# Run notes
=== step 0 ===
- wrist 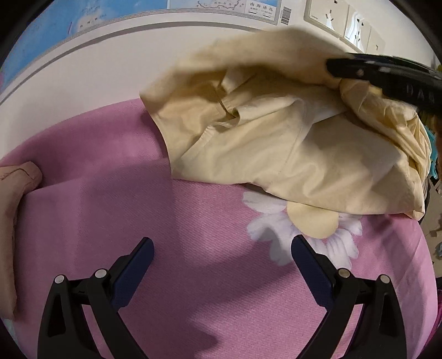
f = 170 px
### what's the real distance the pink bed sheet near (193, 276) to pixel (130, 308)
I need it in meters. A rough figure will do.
0.06

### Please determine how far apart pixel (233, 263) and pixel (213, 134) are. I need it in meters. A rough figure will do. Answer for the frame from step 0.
0.12

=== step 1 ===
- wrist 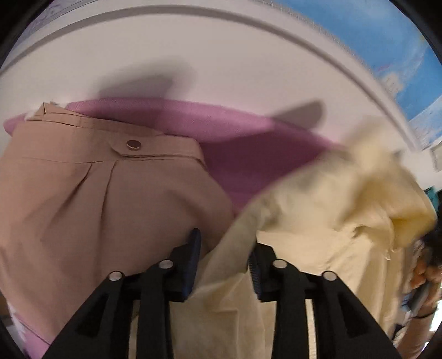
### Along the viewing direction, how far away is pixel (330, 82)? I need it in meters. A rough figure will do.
0.09

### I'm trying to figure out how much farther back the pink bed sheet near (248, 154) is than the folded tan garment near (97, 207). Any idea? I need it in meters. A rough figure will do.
0.07

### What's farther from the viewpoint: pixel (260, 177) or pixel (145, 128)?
pixel (260, 177)

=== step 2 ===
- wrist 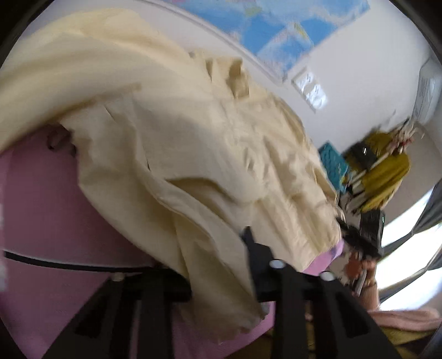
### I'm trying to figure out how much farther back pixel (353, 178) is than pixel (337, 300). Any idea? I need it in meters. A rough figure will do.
0.98

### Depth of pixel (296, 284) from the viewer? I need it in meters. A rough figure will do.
0.06

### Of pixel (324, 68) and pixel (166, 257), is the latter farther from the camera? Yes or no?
No

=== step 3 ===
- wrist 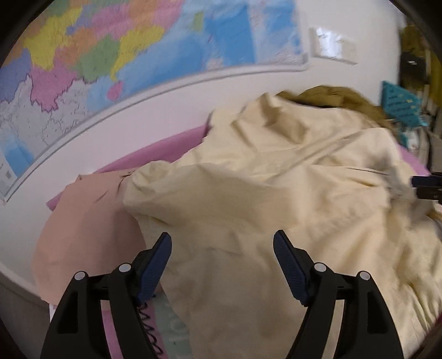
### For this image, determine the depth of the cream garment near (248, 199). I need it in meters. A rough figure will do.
0.16

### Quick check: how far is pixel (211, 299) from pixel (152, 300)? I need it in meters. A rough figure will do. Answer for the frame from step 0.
0.04

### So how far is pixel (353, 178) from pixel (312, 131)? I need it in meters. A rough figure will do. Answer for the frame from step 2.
0.64

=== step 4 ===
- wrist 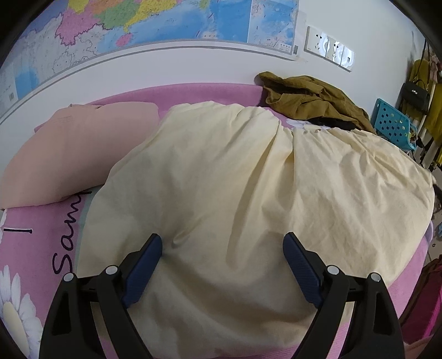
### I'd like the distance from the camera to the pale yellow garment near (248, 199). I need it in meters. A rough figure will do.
0.12

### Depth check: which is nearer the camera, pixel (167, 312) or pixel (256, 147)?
pixel (167, 312)

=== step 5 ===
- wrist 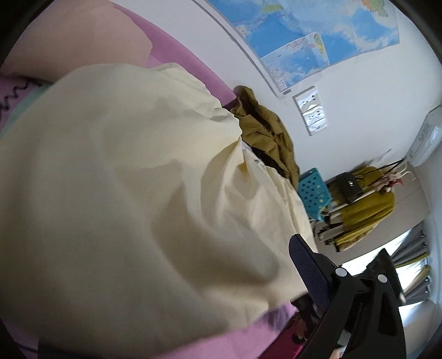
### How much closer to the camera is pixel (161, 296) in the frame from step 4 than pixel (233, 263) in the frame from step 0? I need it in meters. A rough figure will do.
0.04

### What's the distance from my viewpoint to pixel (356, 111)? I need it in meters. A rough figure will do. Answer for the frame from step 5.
0.50

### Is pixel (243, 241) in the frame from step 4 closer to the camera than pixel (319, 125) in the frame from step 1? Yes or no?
Yes

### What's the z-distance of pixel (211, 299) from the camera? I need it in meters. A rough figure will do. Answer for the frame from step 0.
0.10

